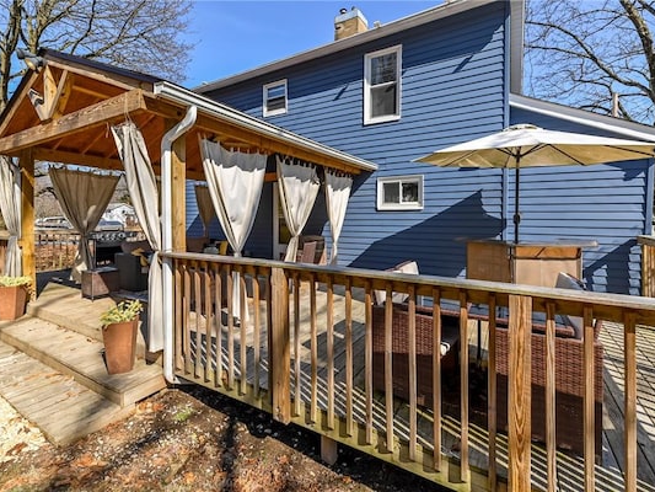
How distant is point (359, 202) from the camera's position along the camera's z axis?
7.31 m

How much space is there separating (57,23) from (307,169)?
9107 mm

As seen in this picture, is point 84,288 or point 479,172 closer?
point 84,288

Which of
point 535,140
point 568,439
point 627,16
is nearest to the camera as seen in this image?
point 568,439

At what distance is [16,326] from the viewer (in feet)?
14.6

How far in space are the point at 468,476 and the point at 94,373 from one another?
10.7 ft

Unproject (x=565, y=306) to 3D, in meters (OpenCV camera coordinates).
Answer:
(1.10, 0.28, 1.64)

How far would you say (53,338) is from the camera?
4.04 m

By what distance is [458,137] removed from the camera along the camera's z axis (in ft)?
20.8

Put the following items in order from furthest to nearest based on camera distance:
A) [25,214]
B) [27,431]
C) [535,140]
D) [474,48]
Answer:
[474,48], [25,214], [535,140], [27,431]

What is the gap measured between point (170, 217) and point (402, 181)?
4.80 meters

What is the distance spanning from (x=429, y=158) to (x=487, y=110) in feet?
8.66

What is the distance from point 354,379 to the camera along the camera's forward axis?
121 inches

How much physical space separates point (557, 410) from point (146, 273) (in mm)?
5582

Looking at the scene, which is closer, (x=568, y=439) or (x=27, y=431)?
(x=568, y=439)

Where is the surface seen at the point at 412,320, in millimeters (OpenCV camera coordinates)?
(496, 437, 2058)

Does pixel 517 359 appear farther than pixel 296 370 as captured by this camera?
No

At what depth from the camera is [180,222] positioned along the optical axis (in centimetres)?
335

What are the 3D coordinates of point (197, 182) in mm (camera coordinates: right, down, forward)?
(-3650, -1769, 9529)

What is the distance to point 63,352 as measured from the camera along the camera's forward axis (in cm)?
365

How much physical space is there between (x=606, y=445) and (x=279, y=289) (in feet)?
7.77

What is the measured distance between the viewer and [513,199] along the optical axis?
596cm

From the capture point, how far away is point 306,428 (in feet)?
8.37
